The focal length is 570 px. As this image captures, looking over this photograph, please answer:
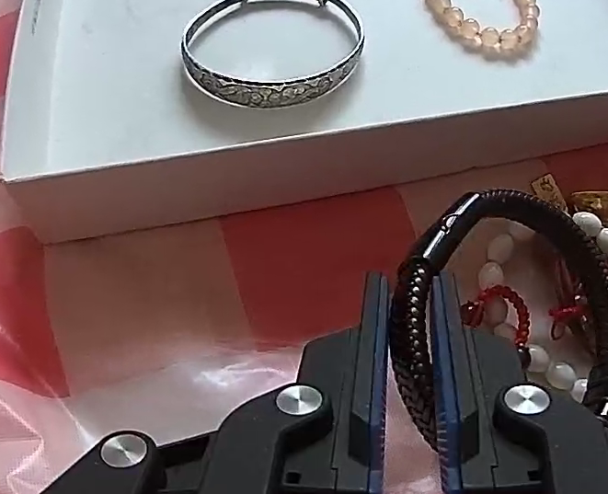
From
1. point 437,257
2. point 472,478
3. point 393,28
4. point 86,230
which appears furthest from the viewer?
point 393,28

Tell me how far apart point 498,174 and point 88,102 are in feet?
0.489

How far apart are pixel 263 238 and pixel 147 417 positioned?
2.49 inches

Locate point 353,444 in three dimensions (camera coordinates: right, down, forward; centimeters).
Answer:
(0.6, 2.9, 7.8)

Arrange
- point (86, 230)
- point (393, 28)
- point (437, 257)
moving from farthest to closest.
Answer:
point (393, 28)
point (86, 230)
point (437, 257)

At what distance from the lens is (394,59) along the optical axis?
20.8cm

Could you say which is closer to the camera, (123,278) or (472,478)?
(472,478)

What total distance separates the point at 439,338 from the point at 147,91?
0.479 feet

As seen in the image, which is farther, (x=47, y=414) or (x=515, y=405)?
(x=47, y=414)

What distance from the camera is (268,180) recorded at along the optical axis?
0.528 feet

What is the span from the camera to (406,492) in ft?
0.452

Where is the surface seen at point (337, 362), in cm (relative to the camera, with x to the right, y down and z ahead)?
(0.5, 1.9, 9.3)

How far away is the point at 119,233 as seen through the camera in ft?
0.549

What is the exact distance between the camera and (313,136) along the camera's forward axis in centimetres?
14.8

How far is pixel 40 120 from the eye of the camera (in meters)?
0.176

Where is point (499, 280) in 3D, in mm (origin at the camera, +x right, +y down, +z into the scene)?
(59, 11, 167)

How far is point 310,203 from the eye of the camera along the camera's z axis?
0.176m

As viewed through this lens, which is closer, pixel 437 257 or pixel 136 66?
pixel 437 257

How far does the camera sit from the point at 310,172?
163mm

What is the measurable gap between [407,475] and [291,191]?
88mm

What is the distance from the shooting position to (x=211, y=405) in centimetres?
14.8

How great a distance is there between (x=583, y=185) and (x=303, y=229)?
0.105 metres

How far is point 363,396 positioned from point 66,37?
19.2 cm
